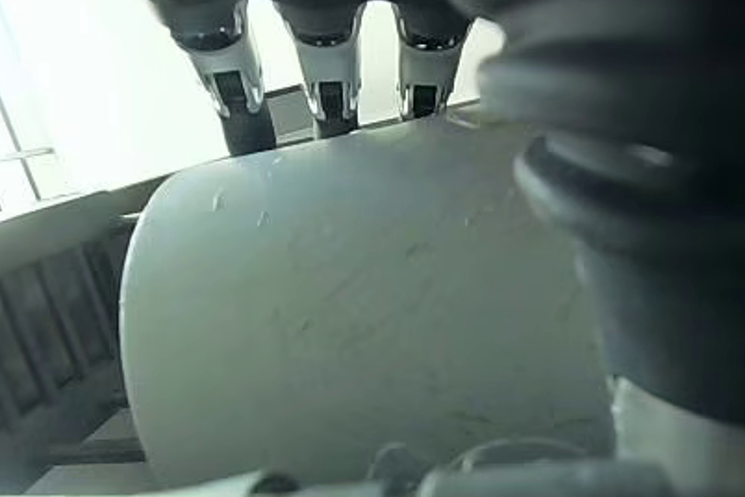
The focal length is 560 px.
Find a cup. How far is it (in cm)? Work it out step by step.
Location: (371, 295)
Edges: (339, 139), (373, 458)
Apparent size = √((373 - 339)² + (458 - 139)²) = 321 px
Actual size ≈ 5.3 cm
Distance from the camera = focal length × actual size / apparent size = 560 × 5.3 / 321 = 9.2 cm
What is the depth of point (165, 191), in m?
0.095
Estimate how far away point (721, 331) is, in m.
0.046
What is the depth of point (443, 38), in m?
0.118
